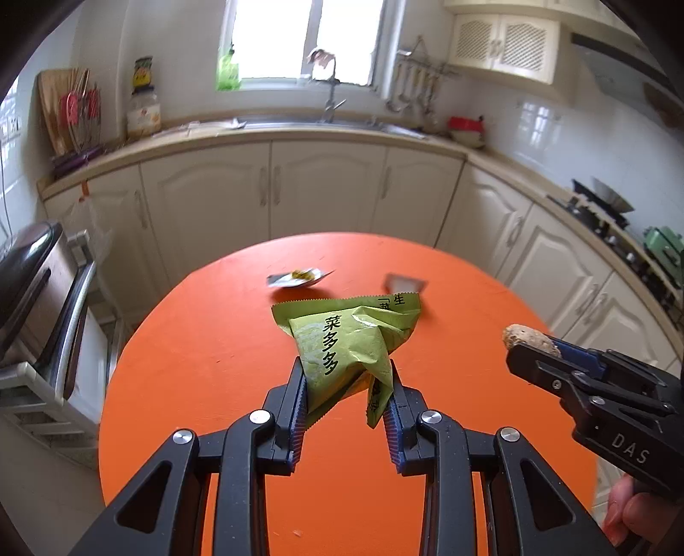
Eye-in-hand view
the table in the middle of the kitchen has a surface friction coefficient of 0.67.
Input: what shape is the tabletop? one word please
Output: round
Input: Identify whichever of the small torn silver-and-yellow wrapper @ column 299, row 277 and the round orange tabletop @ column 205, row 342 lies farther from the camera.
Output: the small torn silver-and-yellow wrapper
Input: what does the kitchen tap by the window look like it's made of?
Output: it looks like it's made of shiny metal.
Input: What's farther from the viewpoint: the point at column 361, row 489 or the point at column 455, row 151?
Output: the point at column 455, row 151
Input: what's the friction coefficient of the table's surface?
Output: the table's surface friction coefficient is 0.67.
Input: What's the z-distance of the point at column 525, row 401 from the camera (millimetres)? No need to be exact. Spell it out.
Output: two hundred forty-seven millimetres
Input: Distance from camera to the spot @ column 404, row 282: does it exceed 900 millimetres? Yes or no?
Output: no
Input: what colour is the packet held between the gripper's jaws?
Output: yellowish green
